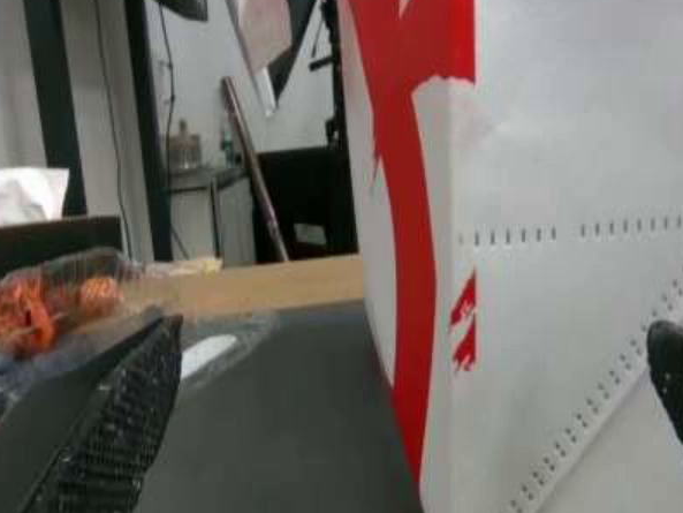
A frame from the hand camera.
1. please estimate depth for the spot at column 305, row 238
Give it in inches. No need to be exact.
Estimated at 110 in.
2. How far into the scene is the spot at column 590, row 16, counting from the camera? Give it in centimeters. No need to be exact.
15 cm, roughly.
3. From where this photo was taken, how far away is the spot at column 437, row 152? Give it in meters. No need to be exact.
It's 0.16 m away.
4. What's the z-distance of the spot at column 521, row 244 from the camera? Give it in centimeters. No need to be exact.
Roughly 16 cm.
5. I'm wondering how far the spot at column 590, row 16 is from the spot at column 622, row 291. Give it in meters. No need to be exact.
roughly 0.06 m
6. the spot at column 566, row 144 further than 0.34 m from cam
no
